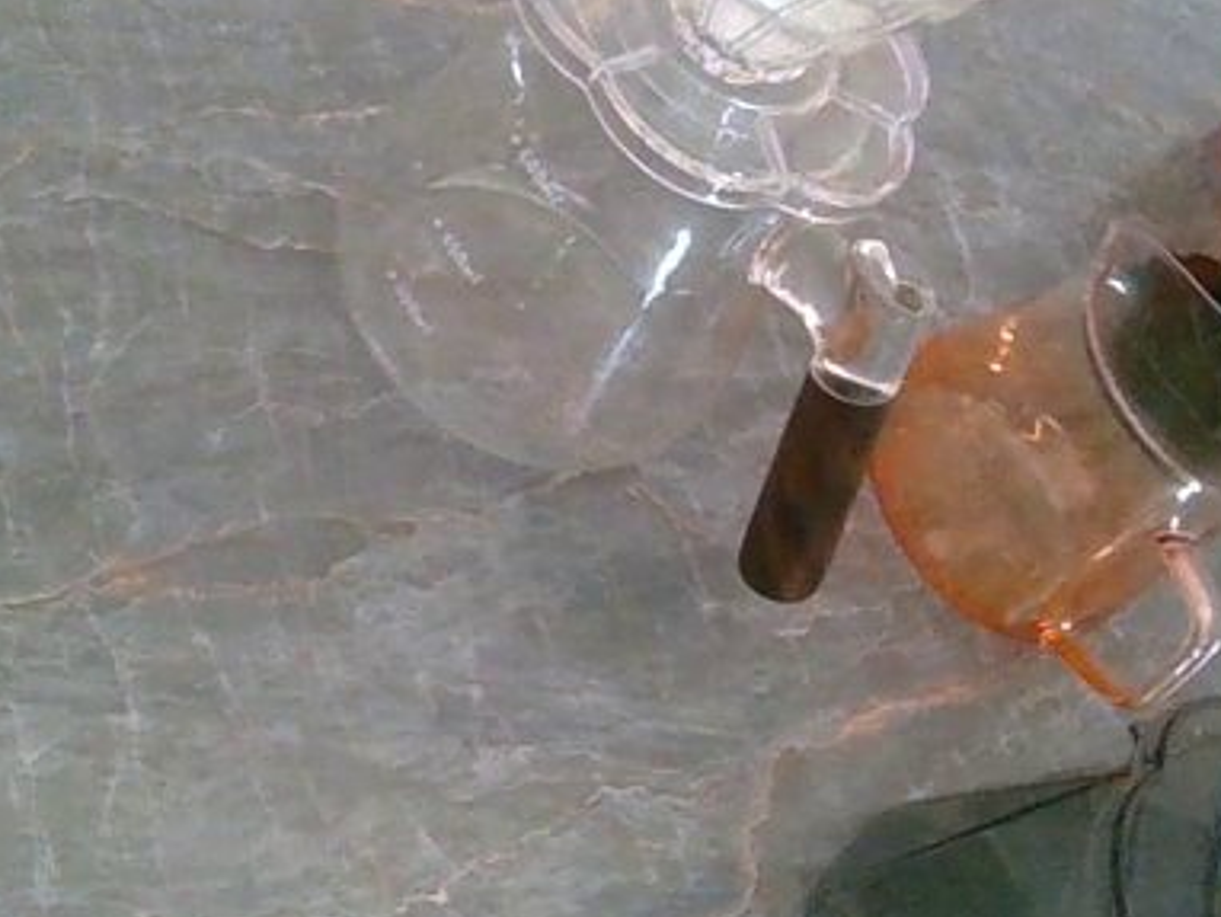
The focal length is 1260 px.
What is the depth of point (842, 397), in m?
0.273
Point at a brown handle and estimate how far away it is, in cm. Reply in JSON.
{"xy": [832, 432], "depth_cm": 27.8}
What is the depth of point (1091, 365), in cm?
32.2
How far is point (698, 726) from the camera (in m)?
0.323
